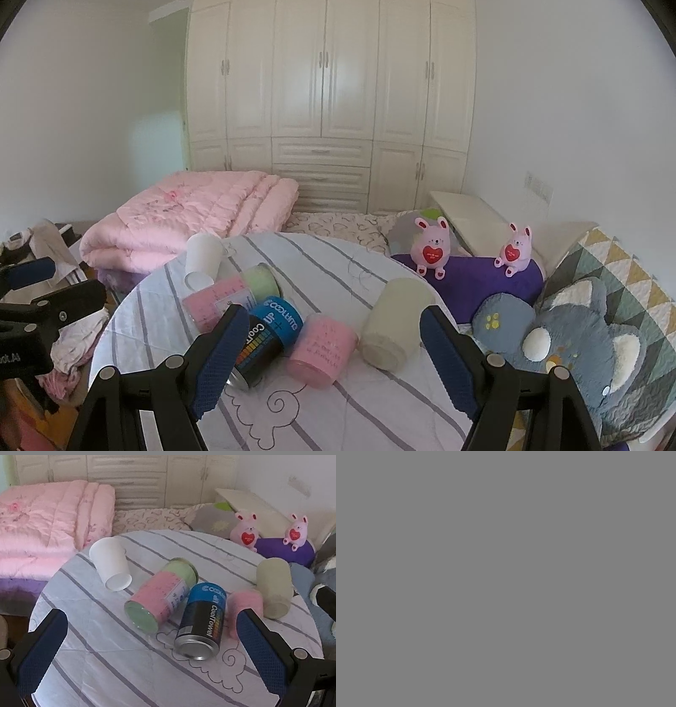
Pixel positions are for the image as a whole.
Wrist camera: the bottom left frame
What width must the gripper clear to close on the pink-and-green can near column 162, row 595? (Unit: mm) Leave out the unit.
62
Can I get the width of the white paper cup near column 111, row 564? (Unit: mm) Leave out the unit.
60
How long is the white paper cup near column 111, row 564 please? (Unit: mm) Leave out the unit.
105
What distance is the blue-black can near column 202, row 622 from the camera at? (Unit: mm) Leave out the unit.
255
